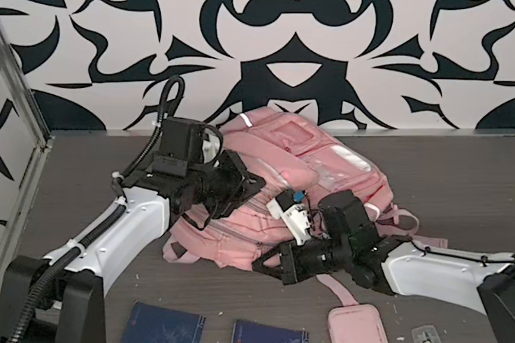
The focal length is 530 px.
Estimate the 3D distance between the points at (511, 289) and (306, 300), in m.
0.487
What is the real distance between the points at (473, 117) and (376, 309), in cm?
58.5
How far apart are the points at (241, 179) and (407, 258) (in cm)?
27.2
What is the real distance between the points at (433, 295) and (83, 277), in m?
0.412
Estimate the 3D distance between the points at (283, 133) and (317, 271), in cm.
42.9
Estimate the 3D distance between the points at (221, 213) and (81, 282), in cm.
37.3
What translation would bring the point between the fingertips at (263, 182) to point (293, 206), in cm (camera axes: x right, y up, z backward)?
4.9, -3.9, 6.1
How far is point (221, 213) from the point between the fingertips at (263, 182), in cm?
10.5
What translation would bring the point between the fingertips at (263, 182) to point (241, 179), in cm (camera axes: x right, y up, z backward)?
-3.3, 0.3, 10.7
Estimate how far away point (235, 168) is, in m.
0.815
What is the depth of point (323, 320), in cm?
93.5
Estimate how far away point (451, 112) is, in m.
1.261
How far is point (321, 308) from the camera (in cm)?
96.0
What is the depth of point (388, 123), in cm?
128.6
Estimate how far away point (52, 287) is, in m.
0.526
